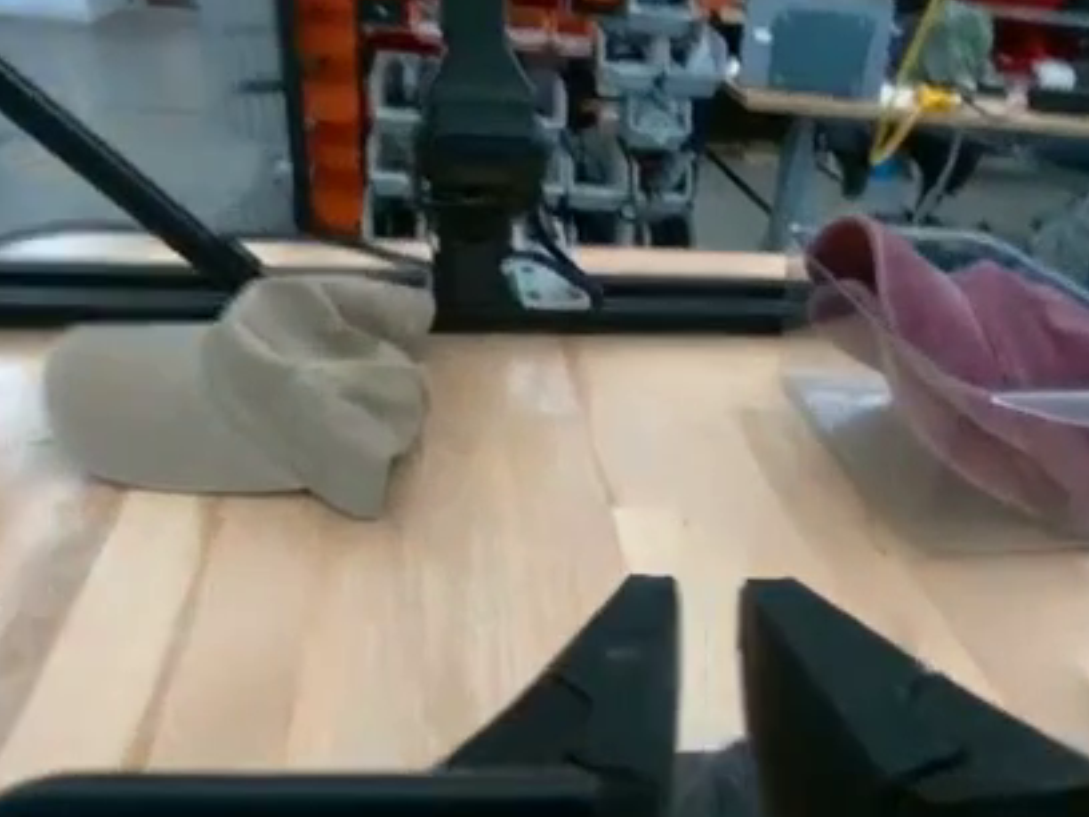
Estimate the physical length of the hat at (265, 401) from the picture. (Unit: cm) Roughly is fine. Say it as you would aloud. Eighteen centimetres.
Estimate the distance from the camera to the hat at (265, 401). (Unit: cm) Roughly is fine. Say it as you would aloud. Forty-two centimetres.
